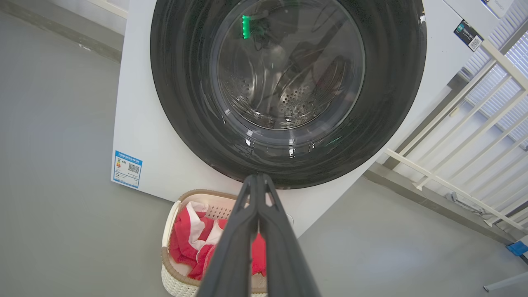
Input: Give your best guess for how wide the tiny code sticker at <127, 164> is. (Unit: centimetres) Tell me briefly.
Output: 6.7 centimeters, roughly.
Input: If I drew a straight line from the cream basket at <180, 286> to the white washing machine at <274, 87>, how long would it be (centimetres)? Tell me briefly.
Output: Around 39.1 centimeters.
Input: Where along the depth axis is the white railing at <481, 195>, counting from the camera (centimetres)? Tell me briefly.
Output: 134.7 centimeters or so.
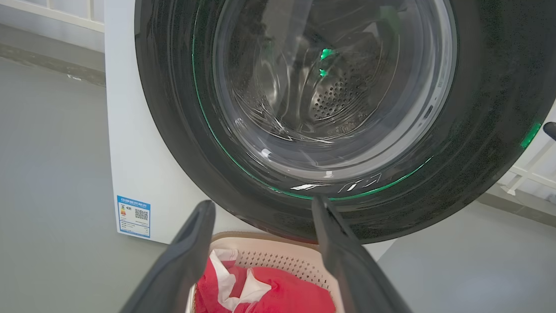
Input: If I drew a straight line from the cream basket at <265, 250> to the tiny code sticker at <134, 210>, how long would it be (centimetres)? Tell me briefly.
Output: Around 26.9 centimeters.
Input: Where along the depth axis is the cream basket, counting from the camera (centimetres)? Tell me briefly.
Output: 48.2 centimeters or so.
